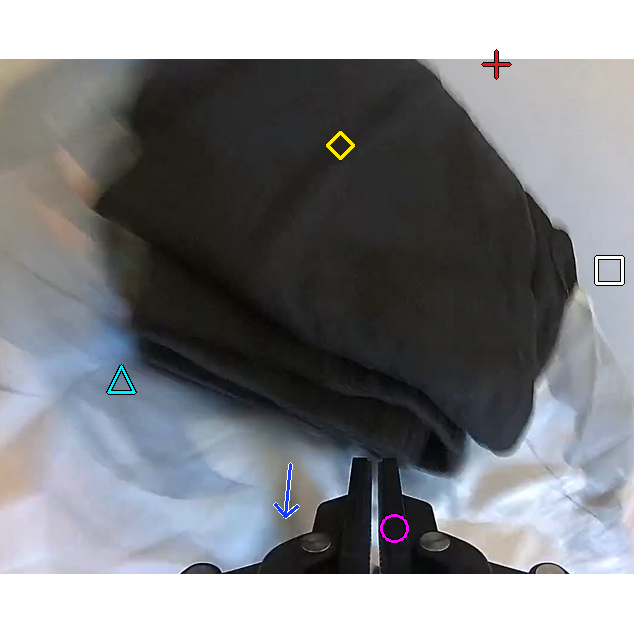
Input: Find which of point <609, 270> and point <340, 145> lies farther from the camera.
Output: Point <609, 270>
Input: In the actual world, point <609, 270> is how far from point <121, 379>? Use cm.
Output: 68.1 centimeters
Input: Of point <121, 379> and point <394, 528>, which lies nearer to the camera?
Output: Point <394, 528>
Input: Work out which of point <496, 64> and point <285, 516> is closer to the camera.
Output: Point <285, 516>
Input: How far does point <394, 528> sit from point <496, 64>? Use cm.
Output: 67.0 centimeters
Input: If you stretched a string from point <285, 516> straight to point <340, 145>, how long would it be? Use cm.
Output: 17.4 centimeters
